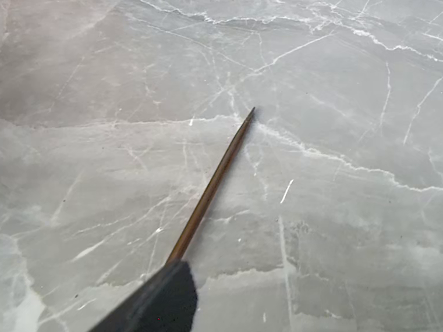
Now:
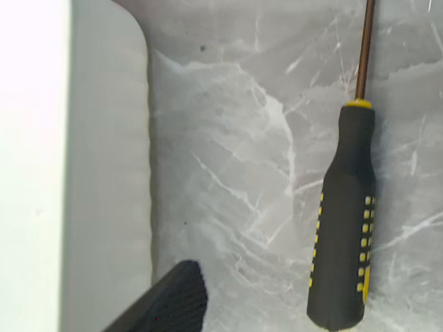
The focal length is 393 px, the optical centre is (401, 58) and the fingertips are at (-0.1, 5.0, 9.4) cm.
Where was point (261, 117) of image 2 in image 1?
[4, 323]
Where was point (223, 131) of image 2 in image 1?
out of view
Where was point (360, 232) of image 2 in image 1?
out of view
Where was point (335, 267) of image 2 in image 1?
out of view
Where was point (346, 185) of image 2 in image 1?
out of view
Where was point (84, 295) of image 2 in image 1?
out of view
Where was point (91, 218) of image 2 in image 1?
out of view
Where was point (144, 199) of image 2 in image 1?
out of view
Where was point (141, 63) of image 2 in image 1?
out of view
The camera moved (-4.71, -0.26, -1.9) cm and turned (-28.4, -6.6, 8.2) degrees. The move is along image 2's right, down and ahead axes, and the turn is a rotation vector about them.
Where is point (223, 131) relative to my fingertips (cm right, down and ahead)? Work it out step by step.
Same point in image 1: out of view, so can't triangulate
Depth ≈ 22.2 cm
Right of the camera ≈ -10.1 cm
Down from the camera ≈ 3.9 cm
Offset = (right, down, depth) − fingertips = (-10.1, 3.9, 22.2) − (-0.1, 5.0, 9.4) = (-10.0, -1.1, 12.8) cm
Would closing now pinch that exact spot? no
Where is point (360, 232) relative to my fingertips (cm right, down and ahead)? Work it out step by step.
Same point in image 1: out of view, so can't triangulate
Depth ≈ 17.7 cm
Right of the camera ≈ -1.8 cm
Down from the camera ≈ 7.4 cm
Offset = (right, down, depth) − fingertips = (-1.8, 7.4, 17.7) − (-0.1, 5.0, 9.4) = (-1.7, 2.4, 8.3) cm
Would closing now pinch that exact spot? no
